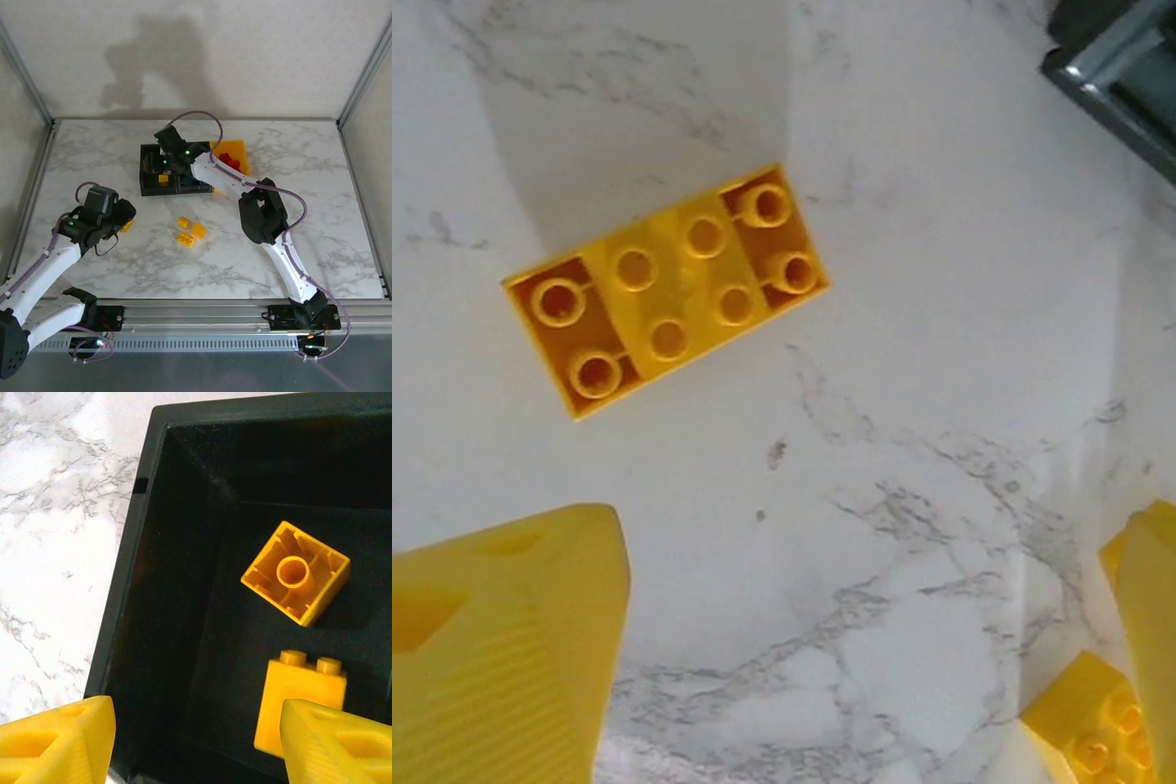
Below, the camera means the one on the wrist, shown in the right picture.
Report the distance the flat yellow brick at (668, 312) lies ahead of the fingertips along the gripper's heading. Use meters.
Approx. 0.075 meters.
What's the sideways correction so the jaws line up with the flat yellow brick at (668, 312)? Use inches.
1.7 inches to the left.
